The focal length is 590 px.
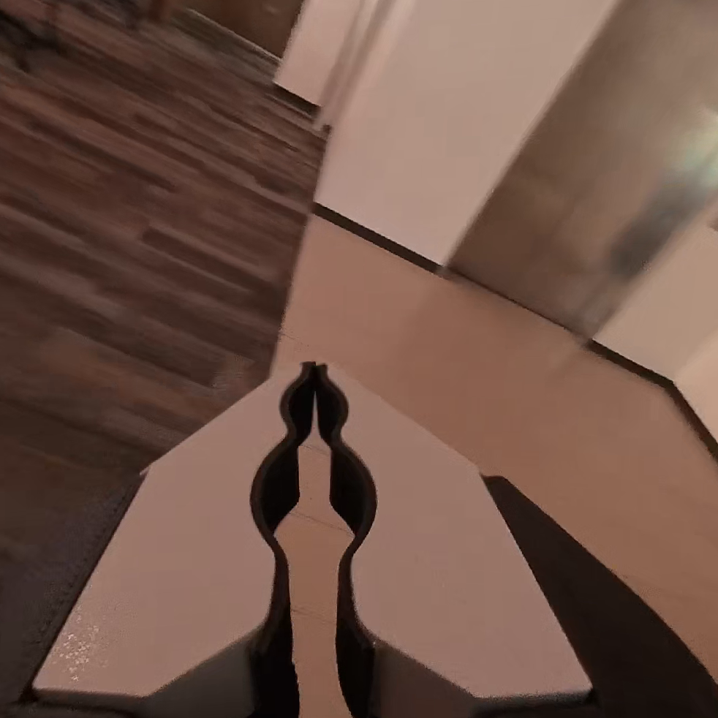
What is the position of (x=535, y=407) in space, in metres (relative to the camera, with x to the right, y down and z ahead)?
(0.861, 0.279, 3.033)

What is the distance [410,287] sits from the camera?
138.65 inches

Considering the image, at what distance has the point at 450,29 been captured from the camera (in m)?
3.247

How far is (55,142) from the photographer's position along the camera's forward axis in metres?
2.790

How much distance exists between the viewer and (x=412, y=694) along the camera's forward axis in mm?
65

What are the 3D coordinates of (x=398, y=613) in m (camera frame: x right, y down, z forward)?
(0.004, 0.032, 0.071)

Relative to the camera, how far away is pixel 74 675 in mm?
61

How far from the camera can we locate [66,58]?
148.79 inches

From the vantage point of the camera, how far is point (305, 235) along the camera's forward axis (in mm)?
3380

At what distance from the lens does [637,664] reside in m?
0.066

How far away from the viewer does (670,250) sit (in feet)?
12.524
